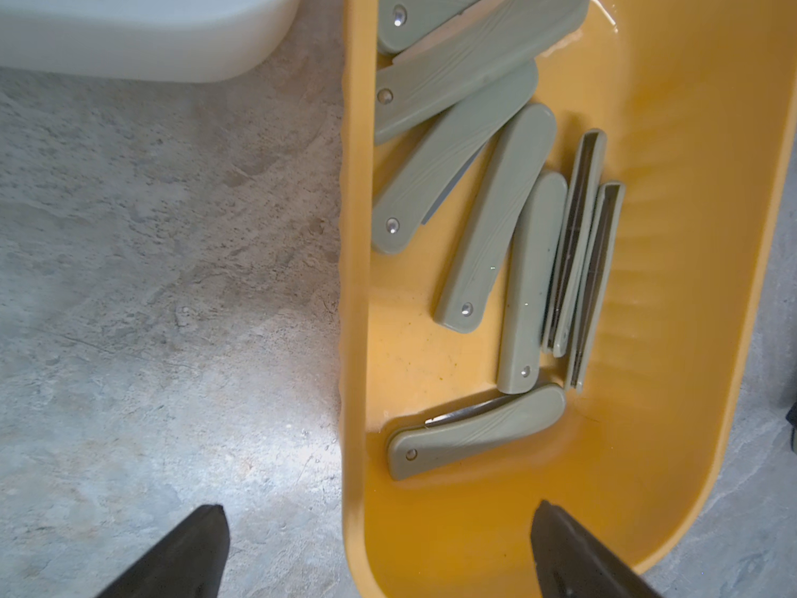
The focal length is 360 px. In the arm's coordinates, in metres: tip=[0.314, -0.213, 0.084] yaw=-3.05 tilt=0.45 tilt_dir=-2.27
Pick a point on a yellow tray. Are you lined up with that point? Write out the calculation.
Yellow tray: pixel (681, 70)
Where the gripper would land: (331, 408)
Offset right in the picture ~ 0.151 m
Offset up in the picture ~ 0.139 m
Picture right, in the arm's axes = (cos(yaw), sin(yaw)) = (cos(-3.05), sin(-3.05)) = (-0.996, -0.091)
Picture up, in the arm's axes = (-sin(yaw), cos(yaw)) = (0.091, -0.996)
Move = offset right * picture right + offset up * picture up = 0.151 * (-0.996, -0.091) + 0.139 * (0.091, -0.996) = (-0.138, -0.152) m
Goal = tip + move = (0.314, -0.213) + (-0.138, -0.152) = (0.176, -0.365) m
Length of the move = sqrt((-0.138)**2 + (-0.152)**2) = 0.205 m
Lined up (within 0.02 m)? 0.205 >= 0.02, so no
